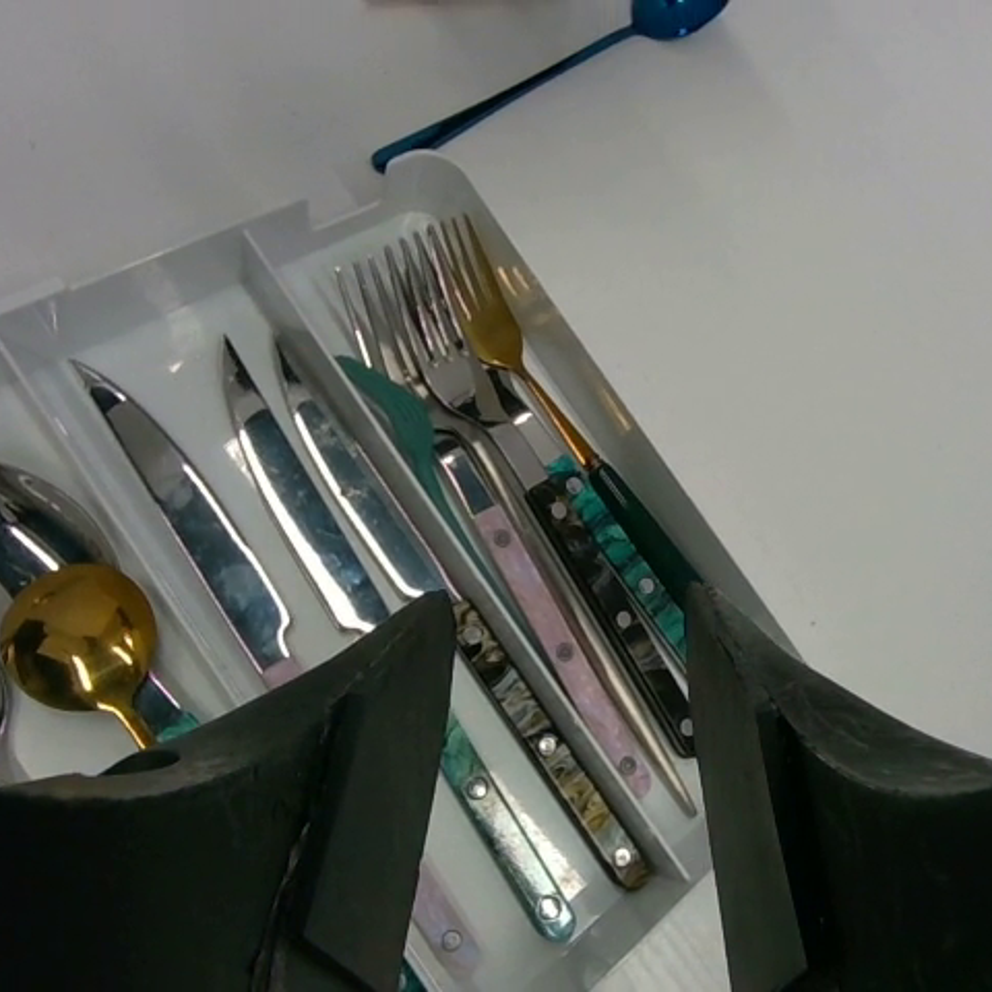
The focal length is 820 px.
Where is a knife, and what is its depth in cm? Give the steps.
Pixel: (228, 567)
Edges: (172, 526), (216, 499)
Span in the image = √((216 − 172)² + (526 − 499)²) = 52 px
Actual span ≈ 1.6 cm
Distance from the camera = focal length × actual span ÷ span in the image = 820 × 1.6 ÷ 52 = 25.2 cm
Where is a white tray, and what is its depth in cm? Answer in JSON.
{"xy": [149, 325], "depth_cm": 27.8}
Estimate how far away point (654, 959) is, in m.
0.280
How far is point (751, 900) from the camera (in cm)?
8.7
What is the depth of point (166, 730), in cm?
24.3
